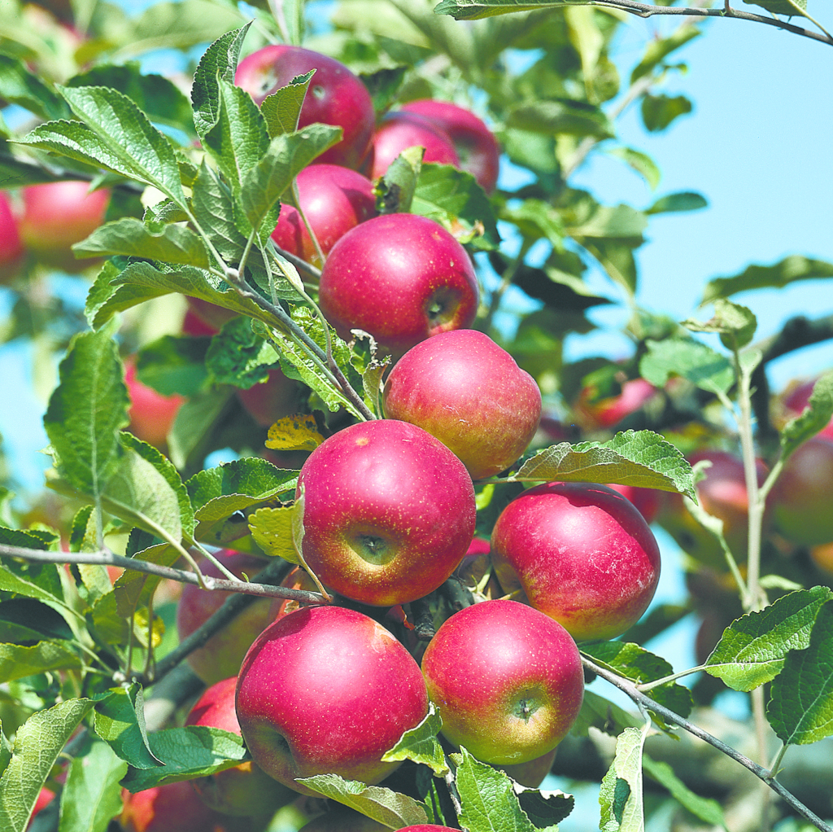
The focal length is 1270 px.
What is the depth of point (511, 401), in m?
0.556
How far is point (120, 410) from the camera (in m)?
0.442
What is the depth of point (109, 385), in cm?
44.4
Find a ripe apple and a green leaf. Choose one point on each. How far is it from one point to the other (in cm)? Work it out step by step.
Ripe apple: at (326, 696), depth: about 49.6 cm
Green leaf: at (613, 463), depth: about 53.9 cm
Gap across the image: about 14.8 cm
Depth gap = 53.9 - 49.6 = 4.3 cm
Straight-line distance = sqrt(gap across the image^2 + depth gap^2) = sqrt(14.8^2 + 4.3^2) = 15.4 cm
